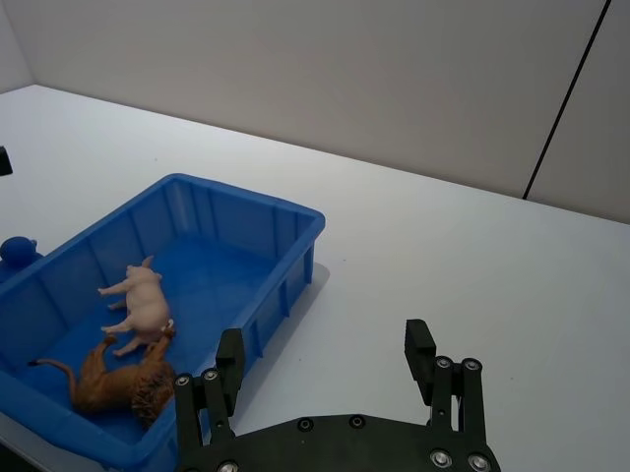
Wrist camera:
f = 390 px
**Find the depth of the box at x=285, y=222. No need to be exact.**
around 37 centimeters

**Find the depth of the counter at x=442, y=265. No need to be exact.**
around 41 centimeters

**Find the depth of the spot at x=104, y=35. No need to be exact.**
around 67 centimeters

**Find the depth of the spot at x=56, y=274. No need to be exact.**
around 30 centimeters

